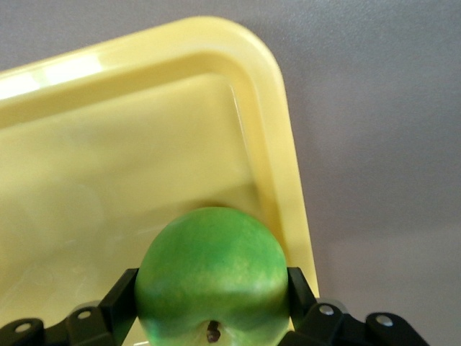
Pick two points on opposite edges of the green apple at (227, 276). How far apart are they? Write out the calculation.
Physical span ~ 7.0 cm
Opposite edges: (137, 276), (287, 276)
Apparent span = 287 - 137 = 150 px
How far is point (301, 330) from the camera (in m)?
0.09
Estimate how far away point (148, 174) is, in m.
0.17
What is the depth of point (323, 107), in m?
0.16
